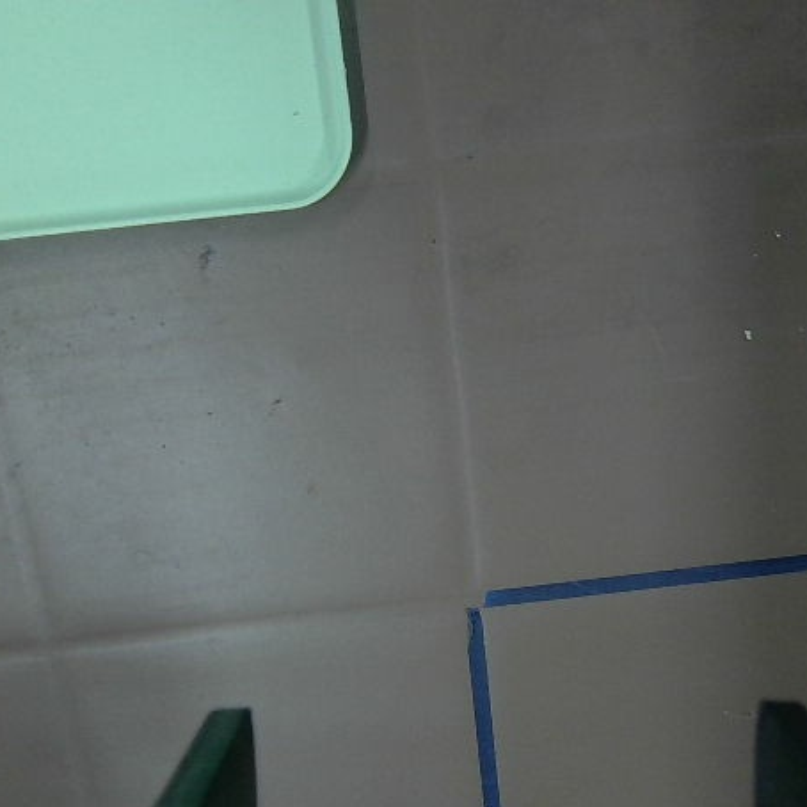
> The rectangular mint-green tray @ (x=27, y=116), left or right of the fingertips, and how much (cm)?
21.1 cm to the left
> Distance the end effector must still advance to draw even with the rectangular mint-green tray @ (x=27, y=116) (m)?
approx. 0.251 m
